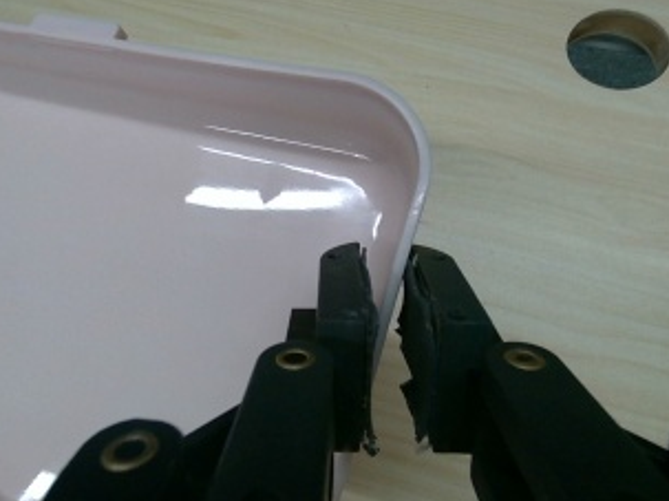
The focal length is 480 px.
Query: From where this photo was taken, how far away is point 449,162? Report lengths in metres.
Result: Approx. 0.237 metres
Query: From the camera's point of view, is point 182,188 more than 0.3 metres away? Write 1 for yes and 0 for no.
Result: 0
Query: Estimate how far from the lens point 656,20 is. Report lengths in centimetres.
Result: Approx. 24.3 centimetres
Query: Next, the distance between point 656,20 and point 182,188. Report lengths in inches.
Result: Approx. 9.8 inches
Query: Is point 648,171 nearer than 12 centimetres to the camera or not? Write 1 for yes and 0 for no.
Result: 0
